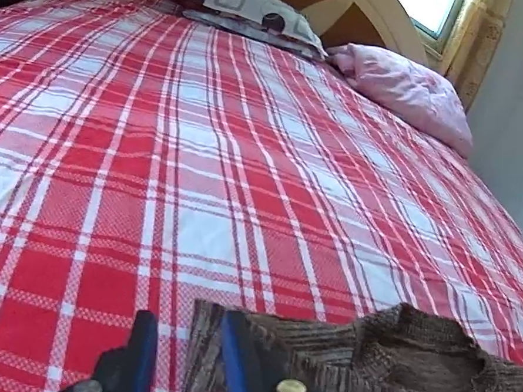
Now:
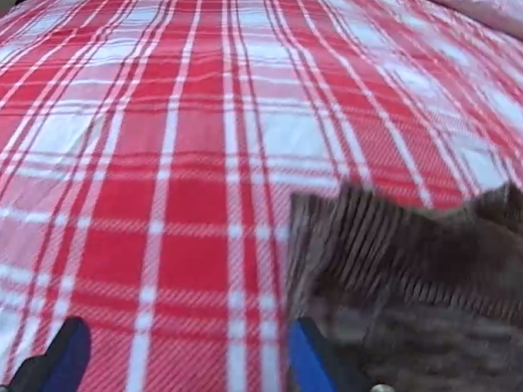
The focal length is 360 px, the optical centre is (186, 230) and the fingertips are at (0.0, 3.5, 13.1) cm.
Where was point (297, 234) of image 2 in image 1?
[197, 338]
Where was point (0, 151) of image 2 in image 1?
out of view
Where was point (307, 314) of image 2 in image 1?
out of view
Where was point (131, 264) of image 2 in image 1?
[42, 342]
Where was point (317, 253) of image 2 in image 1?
[212, 357]
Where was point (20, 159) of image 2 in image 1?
out of view
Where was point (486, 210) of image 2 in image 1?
[376, 328]
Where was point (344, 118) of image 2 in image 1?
[257, 223]
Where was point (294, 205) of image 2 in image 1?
[197, 309]
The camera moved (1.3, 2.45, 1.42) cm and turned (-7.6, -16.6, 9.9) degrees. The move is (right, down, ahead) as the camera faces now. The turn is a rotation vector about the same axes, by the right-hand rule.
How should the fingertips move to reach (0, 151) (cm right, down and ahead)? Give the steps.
Same point in image 1: out of view, so can't triangulate
Estimated depth ≈ 24.1 cm
Right of the camera ≈ -14.0 cm
Down from the camera ≈ -6.0 cm
From the fingertips = (right, down, depth) - fingertips = (-14.0, -6.0, 24.1) - (0.0, 3.5, 13.1) = (-14.0, -9.5, 11.0) cm
Between the fingers? no
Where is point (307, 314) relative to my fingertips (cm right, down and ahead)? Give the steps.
Same point in image 1: out of view, so can't triangulate
Estimated depth ≈ 13.8 cm
Right of the camera ≈ 4.9 cm
Down from the camera ≈ 3.4 cm
From the fingertips = (right, down, depth) - fingertips = (4.9, 3.4, 13.8) - (0.0, 3.5, 13.1) = (4.9, -0.1, 0.7) cm
Between the fingers? maybe
